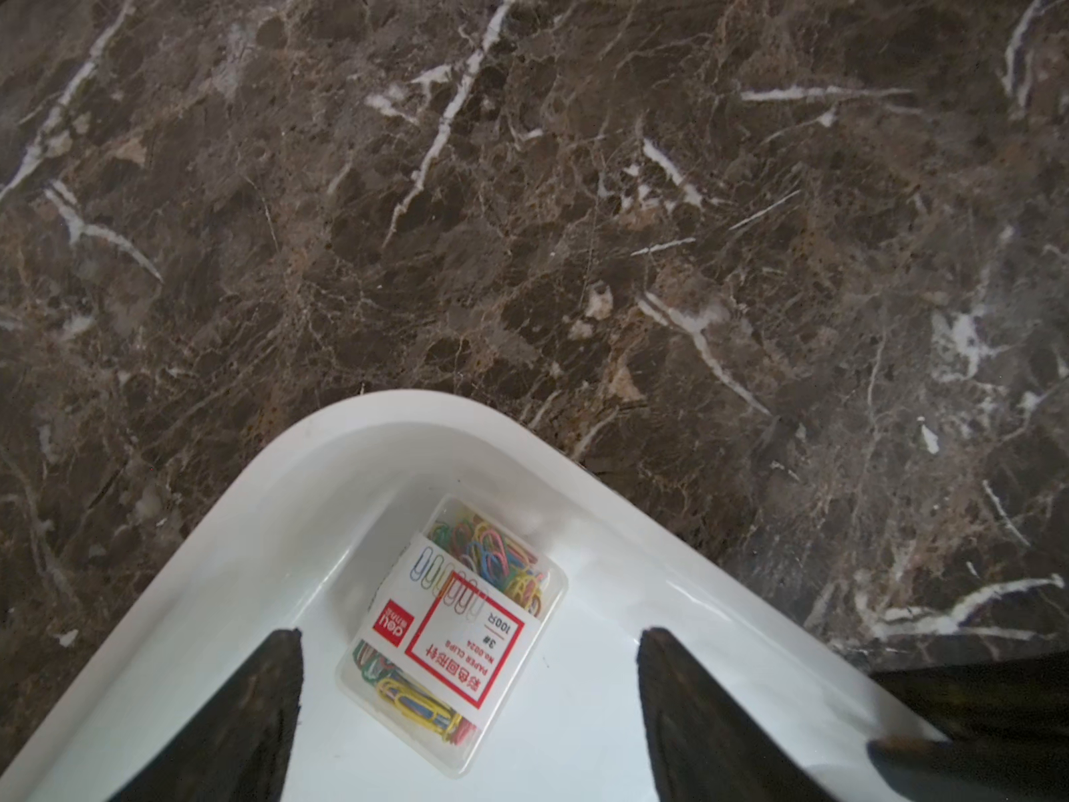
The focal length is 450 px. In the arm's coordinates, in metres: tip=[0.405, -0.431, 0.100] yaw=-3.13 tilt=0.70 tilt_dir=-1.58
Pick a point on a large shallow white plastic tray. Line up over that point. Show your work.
Large shallow white plastic tray: at (186, 636)
Spot straight below the gripper: (465, 604)
Offset right in the picture ≈ -0.077 m
Offset up in the picture ≈ -0.004 m
Picture right, in the arm's axes = (cos(yaw), sin(yaw)) = (cos(-3.13), sin(-3.13)) = (-1.000, -0.012)
Picture up, in the arm's axes = (-sin(yaw), cos(yaw)) = (0.012, -1.000)
Move = offset right * picture right + offset up * picture up = -0.077 * (-1.000, -0.012) + (-0.004) * (0.012, -1.000) = (0.077, 0.005) m
New position = tip + move = (0.405, -0.431) + (0.077, 0.005) = (0.482, -0.426) m
Length of the move = sqrt(0.077^2 + 0.005^2) = 0.077 m
Lined up before the move (within 0.02 m)? 0.077 >= 0.02, so no
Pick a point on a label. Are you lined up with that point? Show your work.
Label: at (444, 625)
Spot straight below the gripper: (465, 604)
Offset right in the picture ≈ -0.007 m
Offset up in the picture ≈ -0.006 m
Picture right, in the arm's axes = (cos(yaw), sin(yaw)) = (cos(-3.13), sin(-3.13)) = (-1.000, -0.012)
Picture up, in the arm's axes = (-sin(yaw), cos(yaw)) = (0.012, -1.000)
Move = offset right * picture right + offset up * picture up = -0.007 * (-1.000, -0.012) + (-0.006) * (0.012, -1.000) = (0.007, 0.006) m
New position = tip + move = (0.405, -0.431) + (0.007, 0.006) = (0.412, -0.425) m
Length of the move = sqrt(0.007^2 + 0.006^2) = 0.009 m
Lined up (within 0.02 m)? 0.009 < 0.02, so yes
